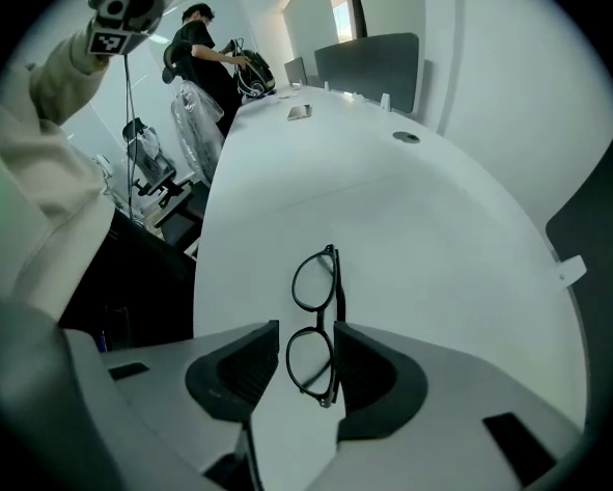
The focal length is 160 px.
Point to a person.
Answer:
(207,53)

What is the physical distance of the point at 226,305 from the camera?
172 millimetres

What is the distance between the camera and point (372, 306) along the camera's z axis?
145 mm

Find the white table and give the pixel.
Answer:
[455, 239]

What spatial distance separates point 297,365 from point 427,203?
0.264 m

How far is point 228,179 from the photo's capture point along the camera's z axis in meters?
0.317

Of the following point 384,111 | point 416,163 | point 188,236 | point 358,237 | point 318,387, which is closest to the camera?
point 318,387

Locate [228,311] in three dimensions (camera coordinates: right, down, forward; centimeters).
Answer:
(-9.3, 8.0, 16.8)

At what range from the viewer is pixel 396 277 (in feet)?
0.504

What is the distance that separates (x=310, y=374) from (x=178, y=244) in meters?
0.717

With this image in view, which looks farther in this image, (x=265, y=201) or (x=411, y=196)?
(x=265, y=201)

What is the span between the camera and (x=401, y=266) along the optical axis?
15.8 cm

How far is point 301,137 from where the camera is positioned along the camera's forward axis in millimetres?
355

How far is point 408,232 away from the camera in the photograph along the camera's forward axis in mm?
177

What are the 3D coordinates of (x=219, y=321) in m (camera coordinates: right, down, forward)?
(-0.105, 0.092, 0.163)

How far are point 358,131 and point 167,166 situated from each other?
2.112 meters

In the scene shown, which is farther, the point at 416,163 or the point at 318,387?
the point at 416,163

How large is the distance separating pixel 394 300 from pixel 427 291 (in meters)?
0.040

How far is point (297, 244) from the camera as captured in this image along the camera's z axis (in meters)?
0.197
